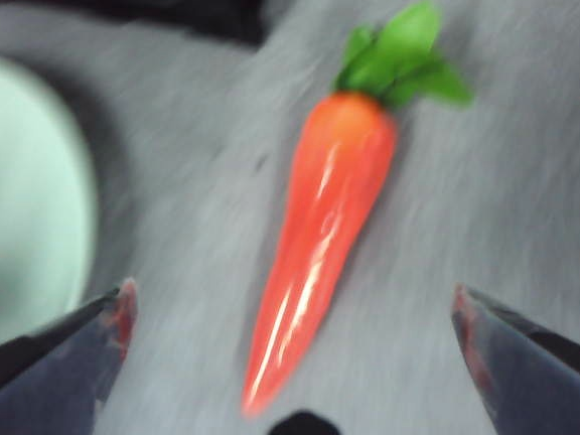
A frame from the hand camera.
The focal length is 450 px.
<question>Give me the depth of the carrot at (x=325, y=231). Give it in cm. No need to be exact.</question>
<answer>20 cm.</answer>
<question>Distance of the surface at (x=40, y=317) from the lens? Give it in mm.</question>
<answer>249 mm.</answer>
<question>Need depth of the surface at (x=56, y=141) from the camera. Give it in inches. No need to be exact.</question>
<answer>10 in.</answer>
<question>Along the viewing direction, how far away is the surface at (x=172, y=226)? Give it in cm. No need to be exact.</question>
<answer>24 cm.</answer>
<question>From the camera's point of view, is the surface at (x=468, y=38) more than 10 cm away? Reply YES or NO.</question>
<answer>YES.</answer>
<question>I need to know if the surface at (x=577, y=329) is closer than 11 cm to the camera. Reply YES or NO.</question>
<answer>NO.</answer>
